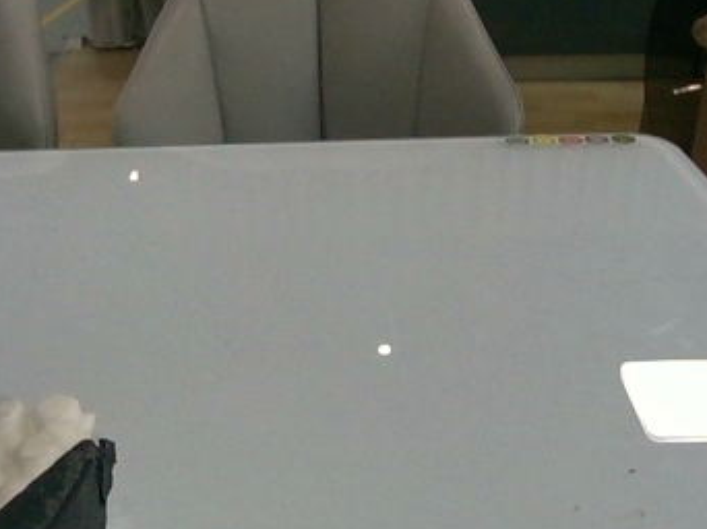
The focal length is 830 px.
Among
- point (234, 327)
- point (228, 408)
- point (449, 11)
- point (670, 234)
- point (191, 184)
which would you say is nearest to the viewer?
point (228, 408)

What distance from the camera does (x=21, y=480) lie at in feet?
1.38

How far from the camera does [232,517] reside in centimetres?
43.4

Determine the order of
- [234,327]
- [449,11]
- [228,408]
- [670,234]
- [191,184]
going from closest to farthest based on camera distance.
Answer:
[228,408]
[234,327]
[670,234]
[191,184]
[449,11]

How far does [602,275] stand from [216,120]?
0.51 m

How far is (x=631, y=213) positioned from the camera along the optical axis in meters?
0.74

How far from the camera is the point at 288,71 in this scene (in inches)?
38.08

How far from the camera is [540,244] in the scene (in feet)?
2.26

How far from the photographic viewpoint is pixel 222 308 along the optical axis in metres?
0.61

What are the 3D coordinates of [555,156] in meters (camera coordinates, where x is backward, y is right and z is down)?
(-0.842, 0.205, -0.111)

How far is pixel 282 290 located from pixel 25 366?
0.19 metres

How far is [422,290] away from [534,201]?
7.43 inches

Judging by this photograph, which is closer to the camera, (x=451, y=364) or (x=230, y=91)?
(x=451, y=364)

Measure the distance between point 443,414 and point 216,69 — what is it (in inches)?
23.64

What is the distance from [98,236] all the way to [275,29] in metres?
0.38

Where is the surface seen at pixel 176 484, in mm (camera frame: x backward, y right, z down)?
(-455, -98, 122)

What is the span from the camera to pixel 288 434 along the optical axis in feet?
1.61

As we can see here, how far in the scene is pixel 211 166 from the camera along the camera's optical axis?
83.5 cm

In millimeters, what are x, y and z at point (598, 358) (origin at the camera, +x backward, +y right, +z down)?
(-553, 164, 63)

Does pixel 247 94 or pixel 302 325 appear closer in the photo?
pixel 302 325

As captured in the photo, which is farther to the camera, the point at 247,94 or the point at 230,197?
the point at 247,94

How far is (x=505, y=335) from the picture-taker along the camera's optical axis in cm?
57.7

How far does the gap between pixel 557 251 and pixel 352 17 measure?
43.1 cm
